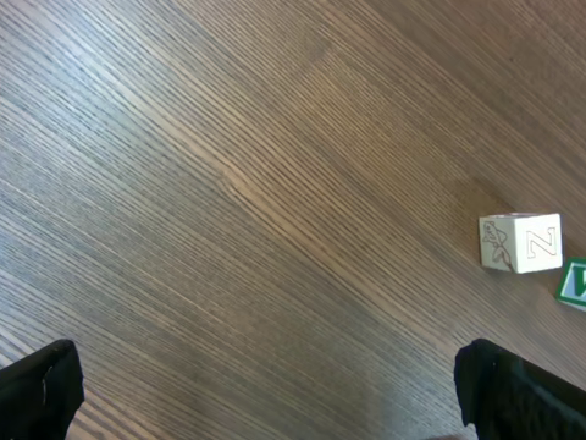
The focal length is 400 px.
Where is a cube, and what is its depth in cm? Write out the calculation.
Pixel: (520, 236)
Opposite edges: (521, 214), (521, 273)
Apparent span = 273 - 214 = 59 px
Real span ≈ 3.2 cm
Depth = focal length * real span / apparent span = 400 * 3.2 / 59 = 21.7 cm
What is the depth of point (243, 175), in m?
0.212
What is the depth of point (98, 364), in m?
0.200
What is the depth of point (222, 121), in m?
0.210
